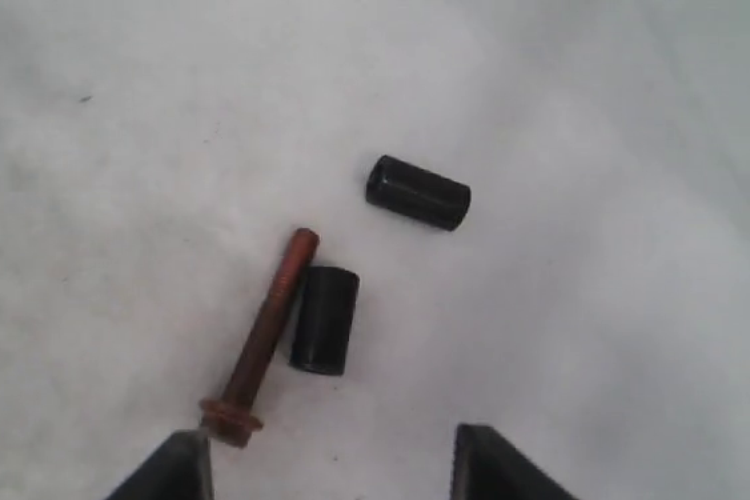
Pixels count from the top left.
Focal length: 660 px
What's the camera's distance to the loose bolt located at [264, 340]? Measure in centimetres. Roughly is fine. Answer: The loose bolt located at [264, 340] sits about 19 centimetres away.
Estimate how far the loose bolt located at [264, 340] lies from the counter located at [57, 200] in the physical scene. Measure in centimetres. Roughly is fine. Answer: ~7 centimetres
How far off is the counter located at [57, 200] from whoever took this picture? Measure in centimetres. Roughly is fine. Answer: It's 18 centimetres away.
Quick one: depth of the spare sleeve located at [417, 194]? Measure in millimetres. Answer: Close to 205 millimetres.
